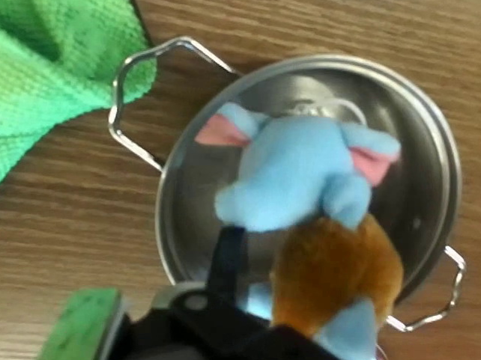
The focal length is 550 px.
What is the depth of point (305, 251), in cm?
15.5
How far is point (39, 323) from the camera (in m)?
0.21
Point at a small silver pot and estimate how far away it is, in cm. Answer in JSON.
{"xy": [414, 204], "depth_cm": 20.6}
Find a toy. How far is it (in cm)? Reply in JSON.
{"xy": [318, 159], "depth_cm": 16.1}
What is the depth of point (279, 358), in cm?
9.6
